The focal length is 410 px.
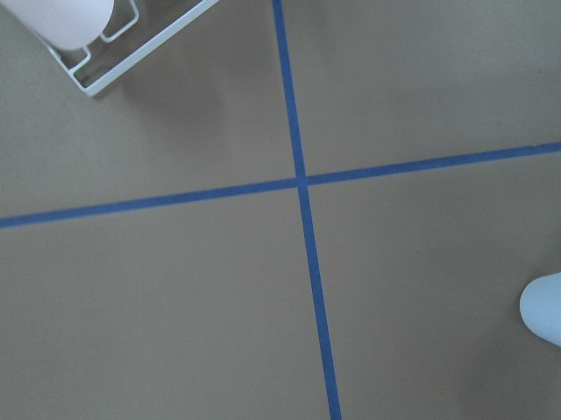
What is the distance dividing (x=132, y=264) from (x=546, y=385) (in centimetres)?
40.4

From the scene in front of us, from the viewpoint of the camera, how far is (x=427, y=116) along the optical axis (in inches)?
16.21

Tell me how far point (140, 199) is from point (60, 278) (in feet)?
0.354

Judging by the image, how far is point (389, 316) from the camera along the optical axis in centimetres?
38.5

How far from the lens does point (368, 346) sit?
381 millimetres

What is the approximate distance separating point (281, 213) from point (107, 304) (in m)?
0.189

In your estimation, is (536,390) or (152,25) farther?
(152,25)

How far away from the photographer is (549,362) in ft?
1.231

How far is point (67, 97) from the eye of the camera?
0.424 m

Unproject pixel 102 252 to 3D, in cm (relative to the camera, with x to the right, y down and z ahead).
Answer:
(-17.5, 3.9, 40.0)

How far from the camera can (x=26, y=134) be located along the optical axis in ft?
1.378

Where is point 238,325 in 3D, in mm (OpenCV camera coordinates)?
(-40, 108, 387)

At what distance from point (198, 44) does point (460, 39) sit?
274 millimetres

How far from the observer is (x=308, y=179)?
405 mm

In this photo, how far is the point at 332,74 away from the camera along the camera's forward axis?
0.421m

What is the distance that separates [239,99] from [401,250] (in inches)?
8.76

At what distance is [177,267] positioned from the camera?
396 millimetres

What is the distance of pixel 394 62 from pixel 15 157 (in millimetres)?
402

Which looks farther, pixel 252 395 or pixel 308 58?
pixel 308 58

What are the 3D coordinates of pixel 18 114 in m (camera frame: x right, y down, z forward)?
(-0.273, -0.103, 0.423)
